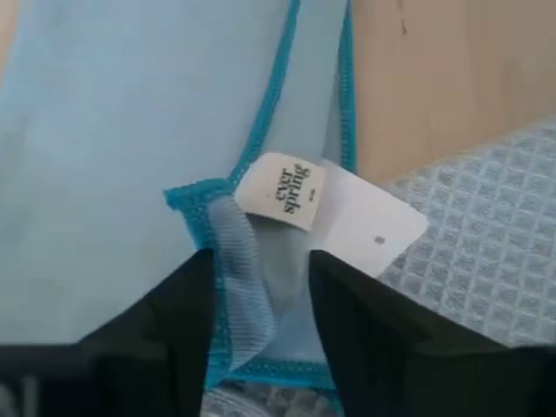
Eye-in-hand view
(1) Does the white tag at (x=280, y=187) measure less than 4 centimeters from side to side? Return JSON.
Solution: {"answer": true}
